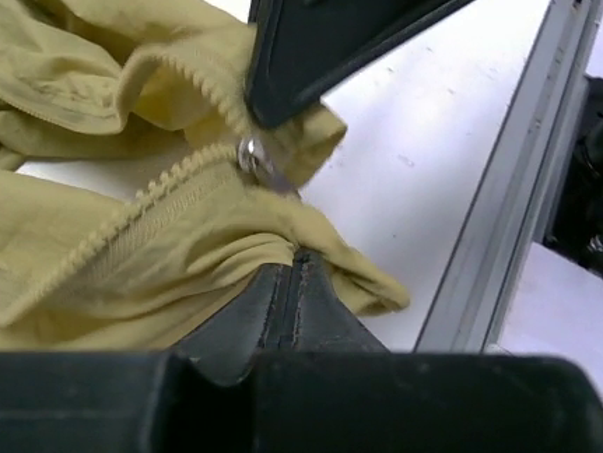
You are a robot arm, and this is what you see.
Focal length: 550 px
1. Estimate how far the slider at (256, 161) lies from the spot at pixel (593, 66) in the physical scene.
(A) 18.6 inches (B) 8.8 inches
A
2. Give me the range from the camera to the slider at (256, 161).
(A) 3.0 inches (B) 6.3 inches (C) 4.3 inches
B
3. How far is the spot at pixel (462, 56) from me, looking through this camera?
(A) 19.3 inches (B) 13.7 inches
A
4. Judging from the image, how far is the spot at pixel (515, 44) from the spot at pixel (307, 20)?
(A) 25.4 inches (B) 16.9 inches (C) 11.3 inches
B
